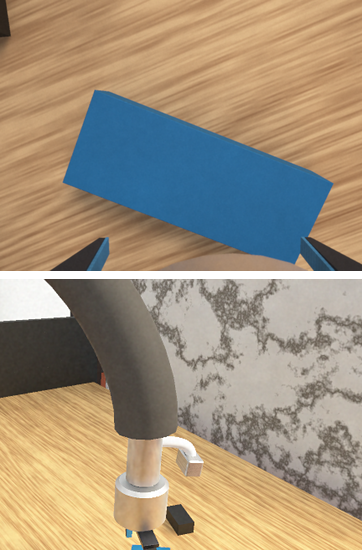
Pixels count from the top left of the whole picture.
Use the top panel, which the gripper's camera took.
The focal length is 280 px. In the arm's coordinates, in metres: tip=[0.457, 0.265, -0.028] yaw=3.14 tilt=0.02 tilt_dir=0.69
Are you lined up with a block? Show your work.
Block: at (194, 178)
Spot straight below the gripper: (199, 209)
Gap right in the image: about -0.003 m
Gap up in the image: about 0.019 m
Image right, in the arm's axes = (cos(yaw), sin(yaw)) = (cos(3.14), sin(3.14)) = (-1.000, 0.002)
Image up, in the arm's axes = (-sin(yaw), cos(yaw)) = (-0.002, -1.000)
Move = gap right * image right + gap up * image up = -0.003 * (-1.000, 0.002) + 0.019 * (-0.002, -1.000) = (0.003, -0.019) m
New position = tip + move = (0.457, 0.265) + (0.003, -0.019) = (0.460, 0.246) m
Length of the move = sqrt(0.003^2 + (-0.019)^2) = 0.019 m
Lined up (within 0.02 m)? 0.019 < 0.02, so yes
